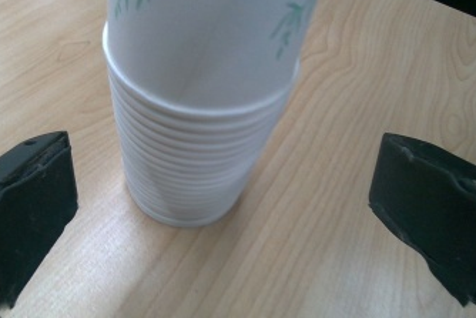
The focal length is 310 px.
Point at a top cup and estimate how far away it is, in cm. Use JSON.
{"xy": [207, 32], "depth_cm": 7.7}
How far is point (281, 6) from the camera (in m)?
0.074
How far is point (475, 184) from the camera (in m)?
0.061
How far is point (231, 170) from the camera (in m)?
0.131
